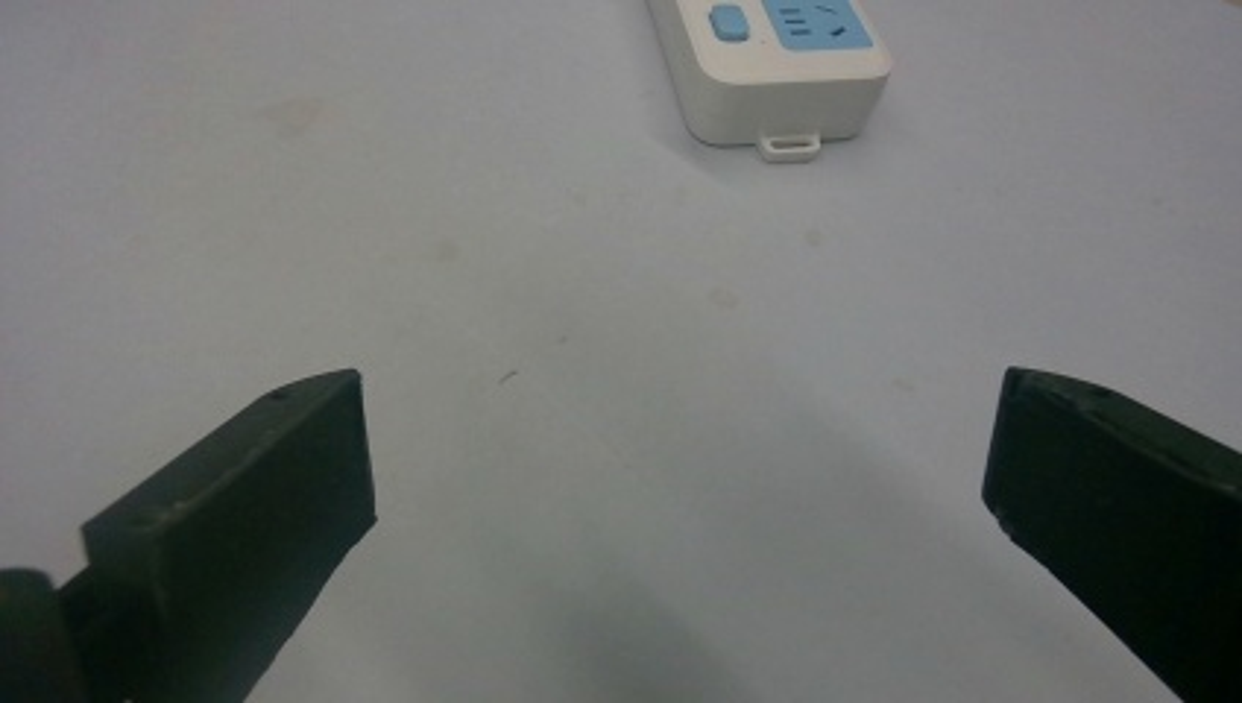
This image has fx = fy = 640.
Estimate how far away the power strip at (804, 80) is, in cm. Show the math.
Actual size ≈ 7.4 cm
Edge pixels: (675, 80), (886, 80)
Size in pixels = 886 - 675 = 211 px
Distance = focal length · actual size / size in pixels = 640 · 7.4 / 211 = 22.4 cm
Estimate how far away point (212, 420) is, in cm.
16.9
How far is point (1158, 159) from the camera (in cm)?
24.7
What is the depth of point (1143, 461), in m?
0.069
